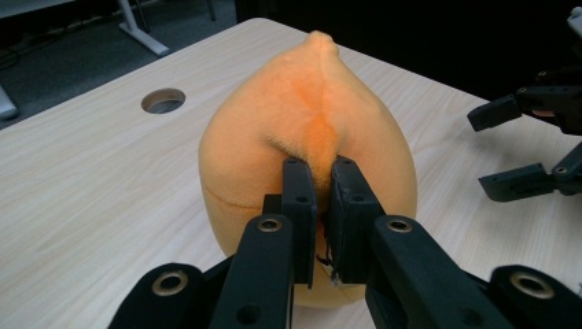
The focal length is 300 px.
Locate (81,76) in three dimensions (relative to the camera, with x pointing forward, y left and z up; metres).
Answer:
(1.493, 1.059, 0.449)

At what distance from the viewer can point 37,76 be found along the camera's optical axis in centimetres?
148.3

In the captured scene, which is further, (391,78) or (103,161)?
(391,78)

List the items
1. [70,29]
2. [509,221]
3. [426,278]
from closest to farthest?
[426,278] < [509,221] < [70,29]

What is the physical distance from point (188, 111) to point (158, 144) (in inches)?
2.18

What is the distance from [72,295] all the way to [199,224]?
0.093 m

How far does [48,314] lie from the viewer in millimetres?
190

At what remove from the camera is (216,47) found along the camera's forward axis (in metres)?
0.432

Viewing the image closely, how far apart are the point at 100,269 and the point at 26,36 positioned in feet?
7.072

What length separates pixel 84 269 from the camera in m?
0.209

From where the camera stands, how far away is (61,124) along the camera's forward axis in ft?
1.025

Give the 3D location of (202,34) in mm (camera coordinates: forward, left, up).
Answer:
(1821, 544, 798)

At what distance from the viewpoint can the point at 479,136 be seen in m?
0.315

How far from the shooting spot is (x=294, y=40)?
1.478 feet

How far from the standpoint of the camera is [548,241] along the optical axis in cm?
23.3

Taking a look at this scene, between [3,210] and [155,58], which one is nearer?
[3,210]

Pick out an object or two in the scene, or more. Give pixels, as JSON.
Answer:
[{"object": "orange plush toy", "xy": [309, 129]}]

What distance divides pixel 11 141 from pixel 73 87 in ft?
4.674
